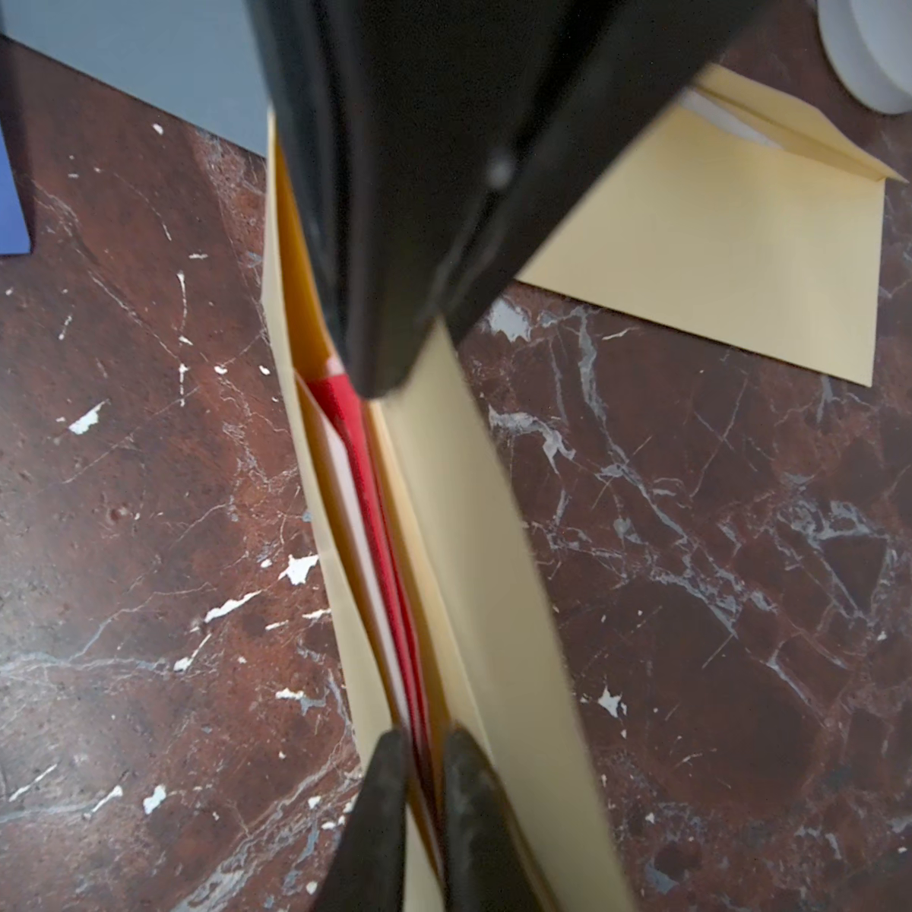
Laterally, the cream paper envelope at pixel (723,235) lies away from the gripper tips by 0.14 metres to the right.
Viewed through the wrist-mounted camera, the cream paper envelope at pixel (723,235) is displaced vertically from the gripper's boresight by 0.07 metres up.
The approach depth from the fingertips to the cream paper envelope at pixel (723,235) is about 0.20 metres.
